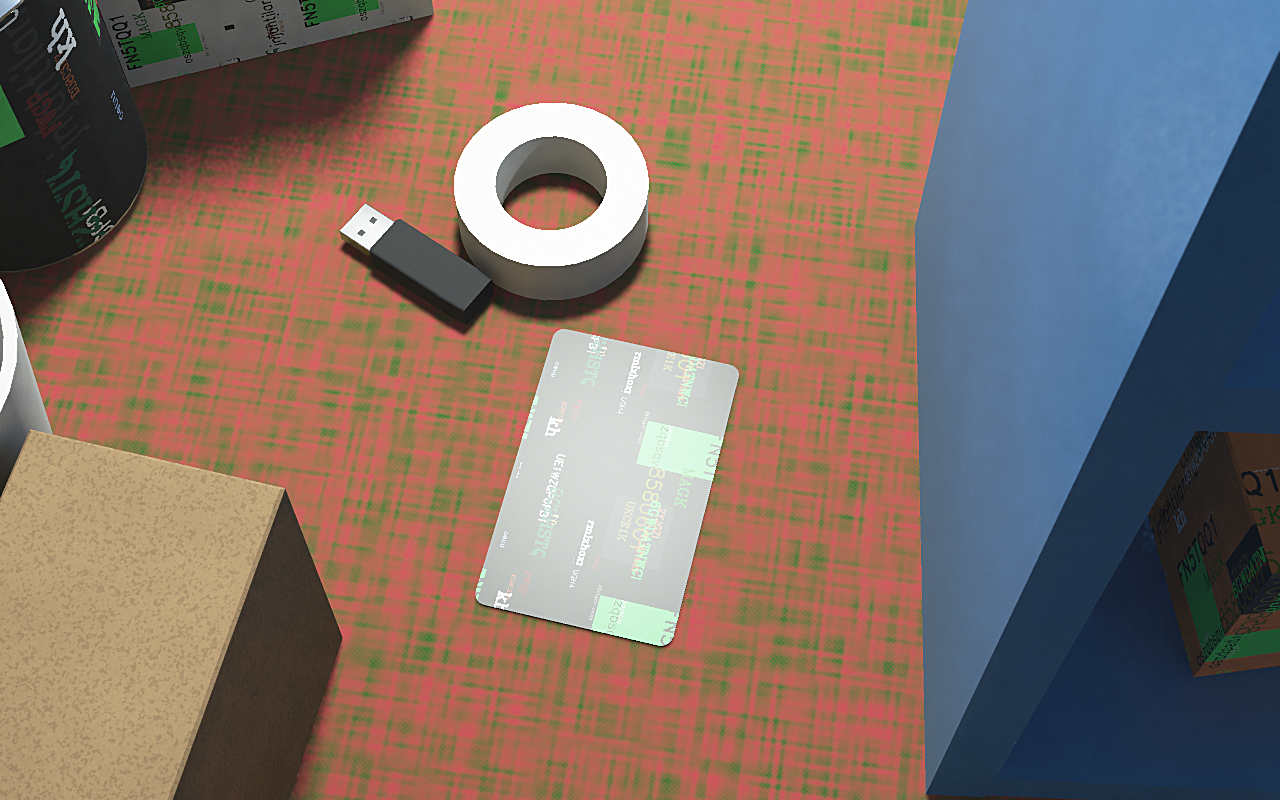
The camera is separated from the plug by 56 cm.
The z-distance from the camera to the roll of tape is 57 cm.
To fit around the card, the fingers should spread 5 cm.
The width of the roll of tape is 5 cm.
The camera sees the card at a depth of 54 cm.
